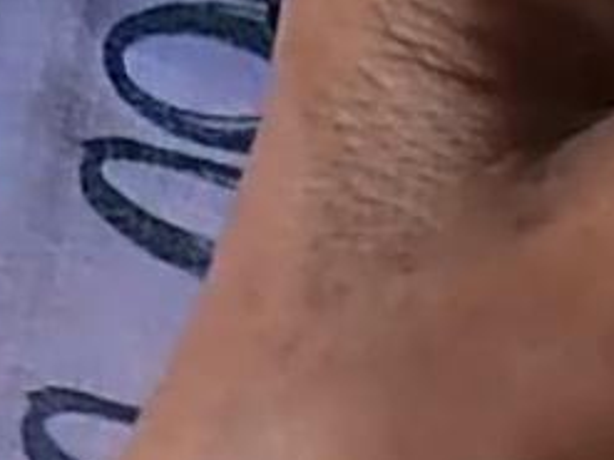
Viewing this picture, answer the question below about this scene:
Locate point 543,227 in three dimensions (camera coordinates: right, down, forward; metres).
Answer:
(0.017, 0.000, 0.124)

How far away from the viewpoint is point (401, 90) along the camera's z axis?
0.14 metres

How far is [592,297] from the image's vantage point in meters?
0.12

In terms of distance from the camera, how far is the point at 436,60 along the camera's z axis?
137 mm

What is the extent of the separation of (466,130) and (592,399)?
0.03 m

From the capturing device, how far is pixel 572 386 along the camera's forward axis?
11.7 cm

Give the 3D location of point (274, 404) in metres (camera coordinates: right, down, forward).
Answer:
(-0.002, 0.012, 0.124)

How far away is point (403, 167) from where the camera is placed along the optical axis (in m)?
0.13

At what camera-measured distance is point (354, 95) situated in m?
0.14

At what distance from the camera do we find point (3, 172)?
222 mm

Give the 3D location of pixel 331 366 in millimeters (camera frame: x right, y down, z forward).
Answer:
(2, 10, 123)

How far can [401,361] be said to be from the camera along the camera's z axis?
0.398ft

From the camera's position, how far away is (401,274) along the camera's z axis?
126 millimetres
